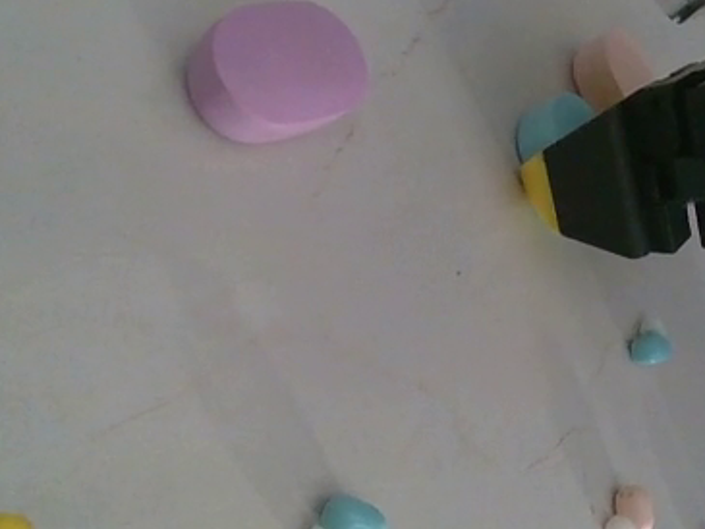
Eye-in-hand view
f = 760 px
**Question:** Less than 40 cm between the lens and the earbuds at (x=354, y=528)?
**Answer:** Yep.

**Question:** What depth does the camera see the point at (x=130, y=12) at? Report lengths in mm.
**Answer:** About 238 mm.

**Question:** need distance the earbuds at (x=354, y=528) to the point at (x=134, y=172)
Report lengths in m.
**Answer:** About 0.12 m.

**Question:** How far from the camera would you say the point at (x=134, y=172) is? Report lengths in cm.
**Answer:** About 23 cm.

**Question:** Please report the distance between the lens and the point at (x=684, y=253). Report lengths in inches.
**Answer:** About 16 in.

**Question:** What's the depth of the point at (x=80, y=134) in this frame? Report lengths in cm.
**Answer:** About 22 cm.

